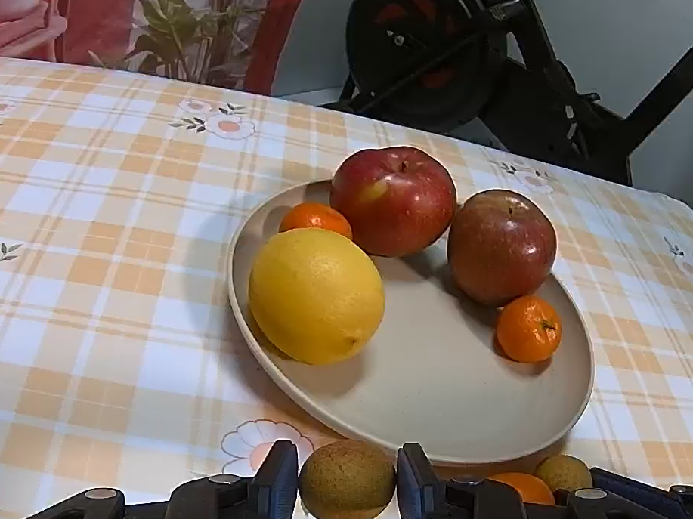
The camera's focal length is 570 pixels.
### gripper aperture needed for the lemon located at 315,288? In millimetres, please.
59 millimetres.

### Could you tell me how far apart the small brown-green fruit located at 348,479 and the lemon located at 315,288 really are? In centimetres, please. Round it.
10 centimetres.

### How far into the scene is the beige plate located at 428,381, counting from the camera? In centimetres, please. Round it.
27 centimetres.

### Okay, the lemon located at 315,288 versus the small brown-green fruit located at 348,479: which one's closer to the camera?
The small brown-green fruit.

